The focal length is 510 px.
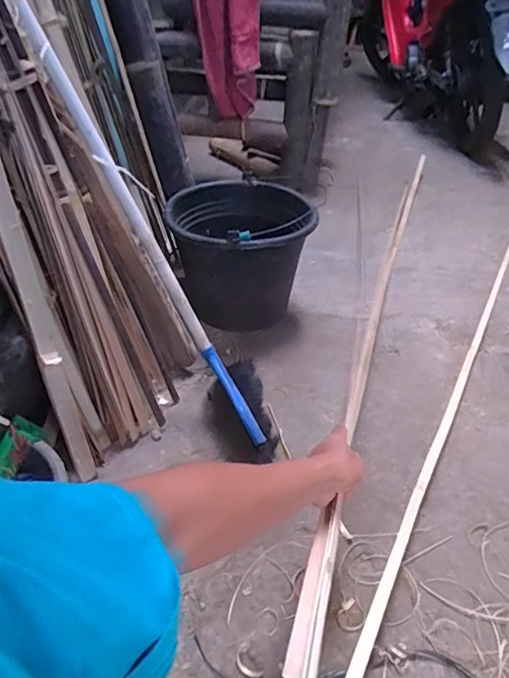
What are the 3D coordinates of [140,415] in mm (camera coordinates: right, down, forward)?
(-217, 149, 971)

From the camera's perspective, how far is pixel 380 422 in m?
1.001

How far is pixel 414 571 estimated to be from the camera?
0.735m

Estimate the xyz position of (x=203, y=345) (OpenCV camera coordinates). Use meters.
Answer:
(-0.094, 0.014, 0.951)

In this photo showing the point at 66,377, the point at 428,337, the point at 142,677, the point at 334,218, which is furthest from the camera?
the point at 334,218

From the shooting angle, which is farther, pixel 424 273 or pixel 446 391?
pixel 424 273

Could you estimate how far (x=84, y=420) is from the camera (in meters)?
0.875

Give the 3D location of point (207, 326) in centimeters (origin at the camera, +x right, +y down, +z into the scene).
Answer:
(-11.3, -2.7, 123.9)

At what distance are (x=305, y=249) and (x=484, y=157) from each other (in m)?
1.166

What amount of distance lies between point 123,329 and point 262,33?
108.5 cm

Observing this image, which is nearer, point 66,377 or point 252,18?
point 66,377

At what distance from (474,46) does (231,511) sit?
2.228 metres

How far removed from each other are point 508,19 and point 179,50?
3.591 feet

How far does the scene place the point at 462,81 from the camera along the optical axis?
85.45 inches

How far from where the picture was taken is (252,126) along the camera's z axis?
5.753 feet

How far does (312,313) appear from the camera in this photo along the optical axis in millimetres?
1298

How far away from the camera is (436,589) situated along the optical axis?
0.713 metres

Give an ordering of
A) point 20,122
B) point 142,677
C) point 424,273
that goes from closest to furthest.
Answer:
point 142,677 → point 20,122 → point 424,273

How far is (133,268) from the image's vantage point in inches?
36.57

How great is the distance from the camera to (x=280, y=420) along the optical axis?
3.258 feet

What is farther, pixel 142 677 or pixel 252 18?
pixel 252 18

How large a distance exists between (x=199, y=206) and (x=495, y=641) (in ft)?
3.407

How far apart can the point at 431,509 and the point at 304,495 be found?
1.304 feet
